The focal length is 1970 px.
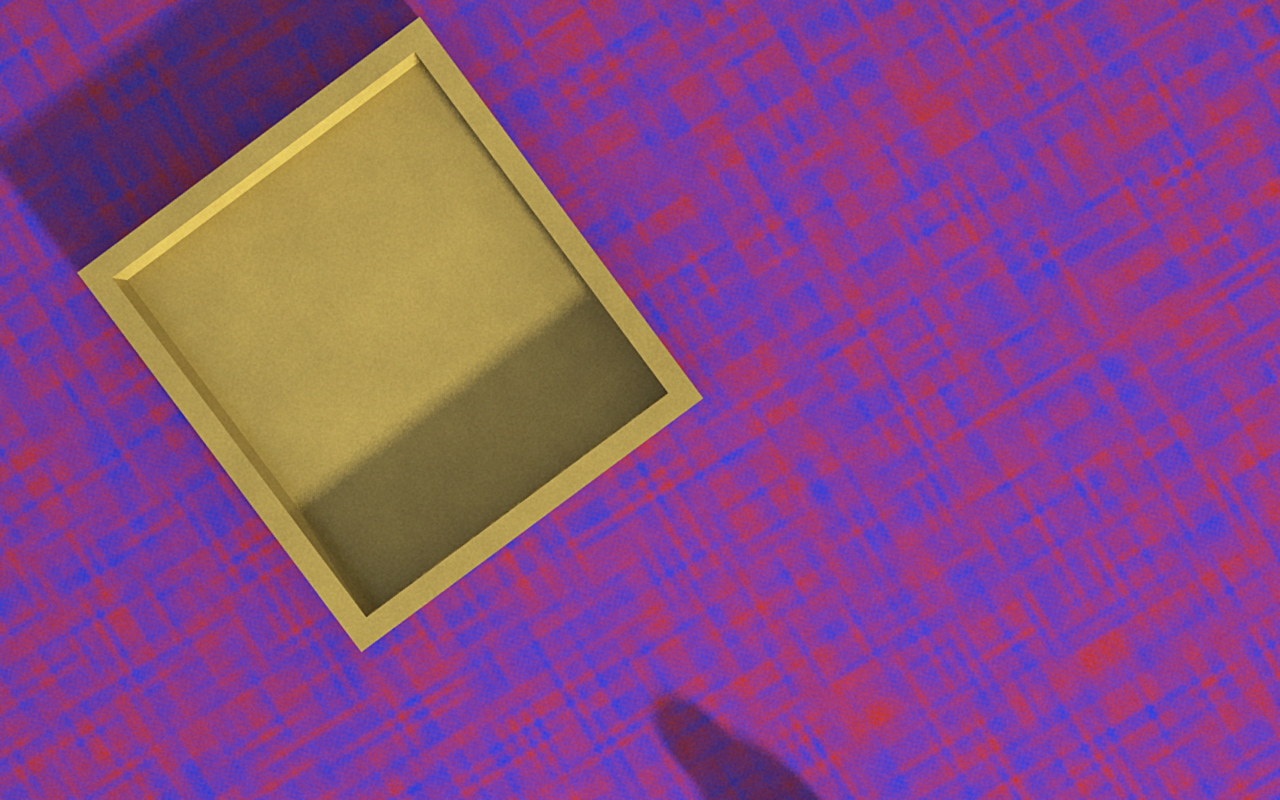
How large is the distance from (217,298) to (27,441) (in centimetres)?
5.9

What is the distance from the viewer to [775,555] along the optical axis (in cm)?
48.8

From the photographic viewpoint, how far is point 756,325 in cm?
48.7

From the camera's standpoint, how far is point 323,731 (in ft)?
1.604

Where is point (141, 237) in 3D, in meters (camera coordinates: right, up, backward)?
(-0.118, 0.039, -0.469)

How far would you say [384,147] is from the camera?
482mm

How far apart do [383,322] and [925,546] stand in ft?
0.474

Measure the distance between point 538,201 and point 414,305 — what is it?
0.042 m

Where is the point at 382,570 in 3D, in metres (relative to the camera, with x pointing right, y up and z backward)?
(-0.063, -0.042, -0.485)

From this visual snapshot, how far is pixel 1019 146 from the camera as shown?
486mm

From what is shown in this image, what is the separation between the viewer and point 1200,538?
488 mm

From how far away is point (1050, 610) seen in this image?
488 millimetres

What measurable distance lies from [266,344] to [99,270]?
0.142 ft

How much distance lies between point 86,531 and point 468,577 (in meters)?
0.095

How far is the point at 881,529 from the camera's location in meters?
0.488

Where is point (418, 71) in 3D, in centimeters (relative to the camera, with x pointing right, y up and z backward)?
(-5.4, 8.0, -48.2)

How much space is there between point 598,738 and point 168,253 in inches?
6.27

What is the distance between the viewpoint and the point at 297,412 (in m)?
0.484
